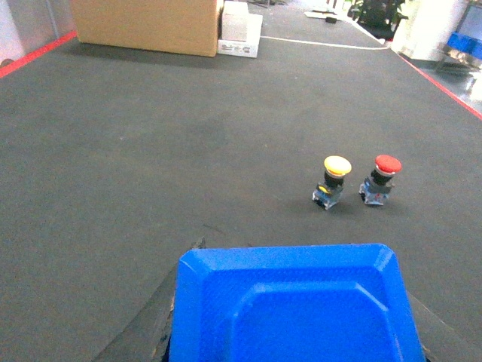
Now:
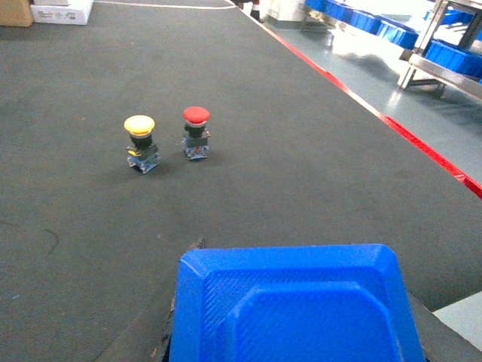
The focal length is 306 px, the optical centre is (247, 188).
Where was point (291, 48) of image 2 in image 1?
[454, 97]
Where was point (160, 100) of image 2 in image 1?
[329, 137]
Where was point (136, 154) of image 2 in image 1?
[327, 192]
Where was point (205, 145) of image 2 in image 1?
[386, 194]
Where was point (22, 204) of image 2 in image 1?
[227, 216]
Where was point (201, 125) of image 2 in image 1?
[390, 175]
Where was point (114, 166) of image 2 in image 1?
[297, 196]
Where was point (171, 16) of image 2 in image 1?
[327, 54]
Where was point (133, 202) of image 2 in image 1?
[319, 236]
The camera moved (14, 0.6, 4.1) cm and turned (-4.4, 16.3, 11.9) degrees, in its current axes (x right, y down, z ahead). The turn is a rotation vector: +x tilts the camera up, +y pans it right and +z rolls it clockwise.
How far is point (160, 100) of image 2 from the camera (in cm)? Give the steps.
Match in image 1: (329, 137)
Lens distortion: small
With the camera's turn undone = (329, 137) rotated by (4.4, -16.3, -11.9) degrees = (227, 108)
Disparity in x = 227 - 160 = 67 px
Pixels from centre = 227 - 247 = -20 px
Depth = (focal length * move right - pixels from centre * move ahead) / disparity = (306 * 14 - (-20) * 4.1) / 67 = (4284 - (-82)) / 67 = 4366 / 67 = 65.2 cm
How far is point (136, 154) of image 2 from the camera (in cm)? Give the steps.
Match in image 1: (327, 192)
Lens distortion: small
With the camera's turn undone = (327, 192) rotated by (4.4, -16.3, -11.9) degrees = (236, 162)
Disparity in x = 236 - 136 = 100 px
Pixels from centre = 236 - 247 = -11 px
Depth = (focal length * move right - pixels from centre * move ahead) / disparity = (306 * 14 - (-11) * 4.1) / 100 = (4284 - (-45.1)) / 100 = 4329.1 / 100 = 43.3 cm
